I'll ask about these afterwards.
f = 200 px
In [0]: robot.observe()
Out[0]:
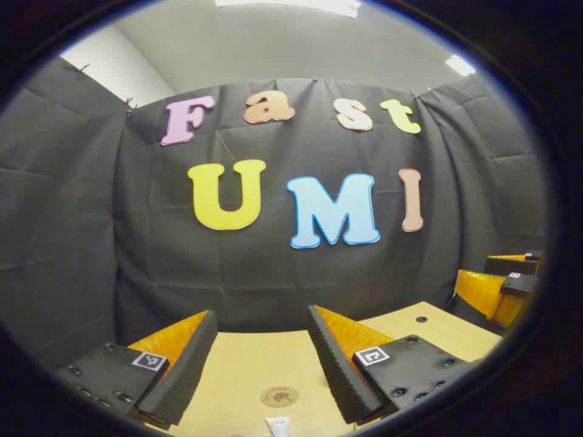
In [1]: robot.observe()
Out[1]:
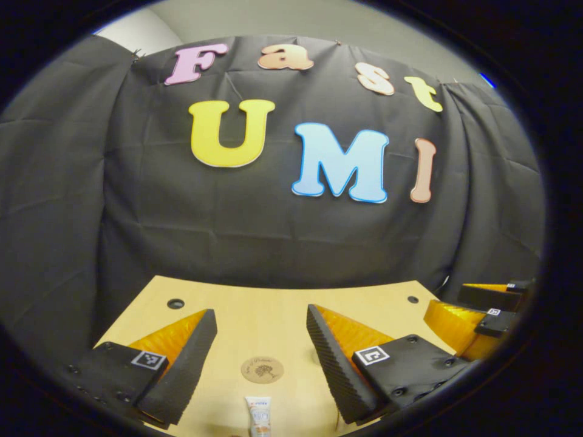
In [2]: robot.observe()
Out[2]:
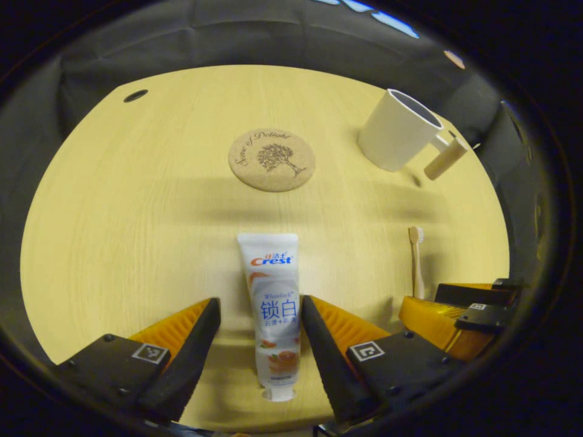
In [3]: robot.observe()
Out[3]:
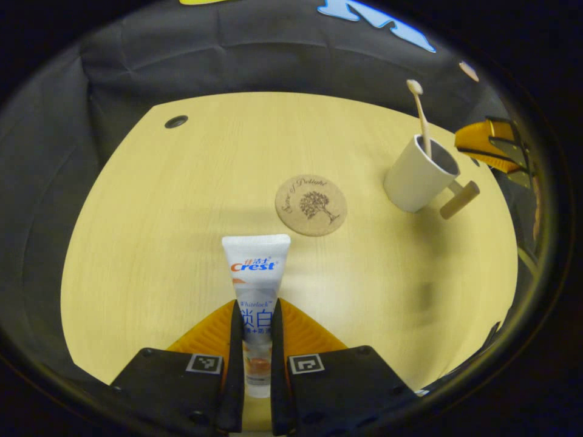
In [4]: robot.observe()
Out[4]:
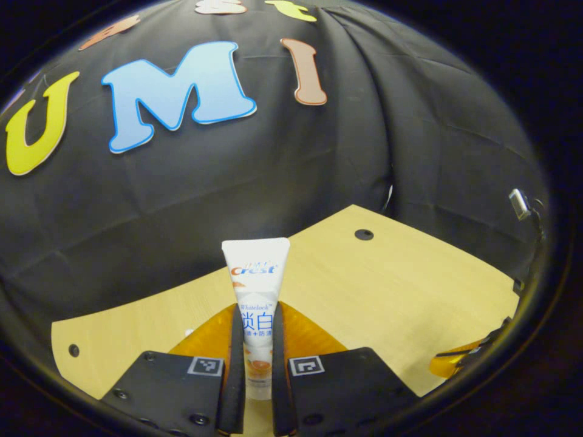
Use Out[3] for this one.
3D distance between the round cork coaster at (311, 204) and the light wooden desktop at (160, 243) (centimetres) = 22
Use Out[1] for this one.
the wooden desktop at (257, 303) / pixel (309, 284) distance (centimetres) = 31
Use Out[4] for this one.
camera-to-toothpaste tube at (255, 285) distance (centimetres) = 12
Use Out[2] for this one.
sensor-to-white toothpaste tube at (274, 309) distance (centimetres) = 13
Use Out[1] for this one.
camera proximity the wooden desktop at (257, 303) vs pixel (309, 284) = wooden desktop at (257, 303)
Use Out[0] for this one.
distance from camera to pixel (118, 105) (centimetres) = 62
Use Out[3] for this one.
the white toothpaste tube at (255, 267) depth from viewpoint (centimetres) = 11
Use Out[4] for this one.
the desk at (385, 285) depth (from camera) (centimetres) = 38
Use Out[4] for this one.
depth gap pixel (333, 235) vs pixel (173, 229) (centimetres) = 12
